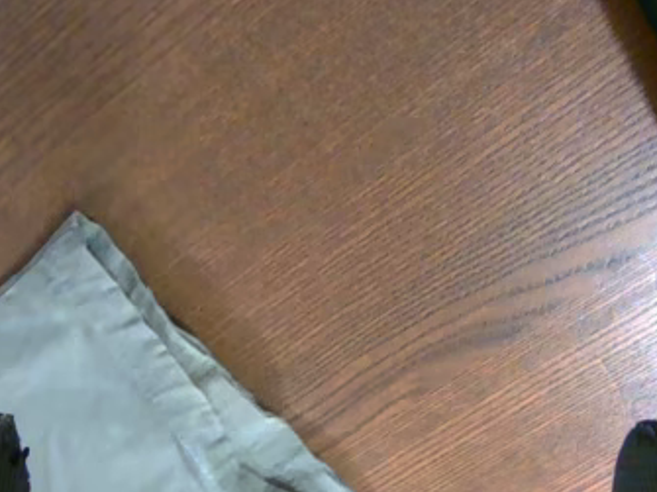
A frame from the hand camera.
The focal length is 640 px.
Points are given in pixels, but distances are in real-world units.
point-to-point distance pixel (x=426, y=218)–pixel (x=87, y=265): 14 cm
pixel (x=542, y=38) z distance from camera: 24 cm
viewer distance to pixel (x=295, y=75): 25 cm
